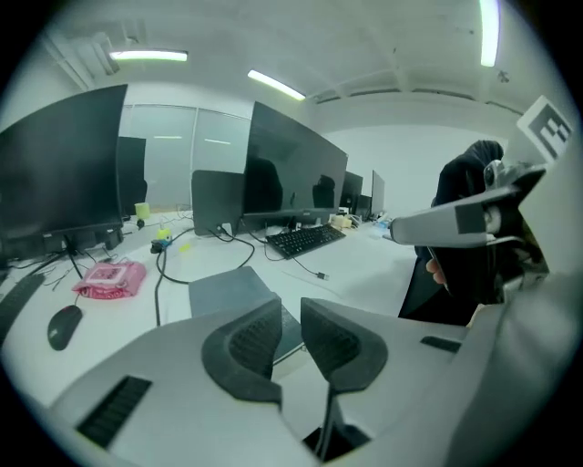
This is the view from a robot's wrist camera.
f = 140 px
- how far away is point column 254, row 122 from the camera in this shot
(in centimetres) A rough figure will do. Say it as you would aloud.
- thirty-five centimetres
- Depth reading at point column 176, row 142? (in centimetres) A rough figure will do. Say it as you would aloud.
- one hundred eighty-nine centimetres
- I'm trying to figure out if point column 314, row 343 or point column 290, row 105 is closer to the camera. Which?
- point column 314, row 343
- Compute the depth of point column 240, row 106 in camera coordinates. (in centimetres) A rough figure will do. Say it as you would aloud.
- two hundred thirty-eight centimetres
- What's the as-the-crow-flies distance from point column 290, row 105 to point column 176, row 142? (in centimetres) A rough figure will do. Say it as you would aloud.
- three hundred six centimetres
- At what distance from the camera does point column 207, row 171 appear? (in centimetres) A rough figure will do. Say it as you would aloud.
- forty-three centimetres
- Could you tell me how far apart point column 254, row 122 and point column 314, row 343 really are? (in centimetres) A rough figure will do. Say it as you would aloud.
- fifty centimetres
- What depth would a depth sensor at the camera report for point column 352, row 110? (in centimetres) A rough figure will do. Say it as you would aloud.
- two hundred seventy-eight centimetres
